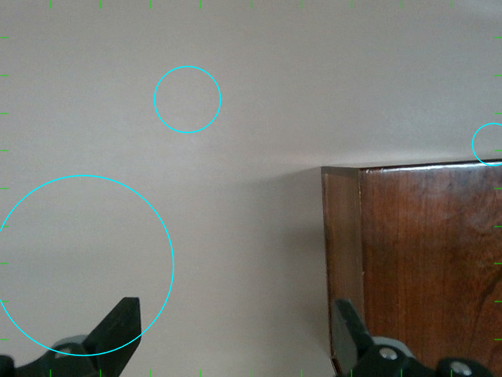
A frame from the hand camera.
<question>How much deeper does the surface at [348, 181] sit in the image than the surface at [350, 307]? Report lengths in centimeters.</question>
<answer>24.7cm</answer>
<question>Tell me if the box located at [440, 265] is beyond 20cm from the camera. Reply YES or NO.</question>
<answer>YES</answer>
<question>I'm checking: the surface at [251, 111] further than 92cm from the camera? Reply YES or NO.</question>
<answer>NO</answer>
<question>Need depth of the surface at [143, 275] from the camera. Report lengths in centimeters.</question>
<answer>57.6cm</answer>
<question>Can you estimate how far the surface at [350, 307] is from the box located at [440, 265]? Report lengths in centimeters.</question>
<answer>26.5cm</answer>
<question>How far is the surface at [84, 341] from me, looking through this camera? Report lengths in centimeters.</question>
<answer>11.7cm</answer>
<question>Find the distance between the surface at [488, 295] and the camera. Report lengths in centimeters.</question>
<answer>34.8cm</answer>
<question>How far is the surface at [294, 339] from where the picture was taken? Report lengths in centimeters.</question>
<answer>57.6cm</answer>
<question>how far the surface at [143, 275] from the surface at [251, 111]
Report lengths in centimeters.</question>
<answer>34.0cm</answer>
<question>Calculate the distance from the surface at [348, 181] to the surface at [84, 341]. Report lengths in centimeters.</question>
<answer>32.7cm</answer>
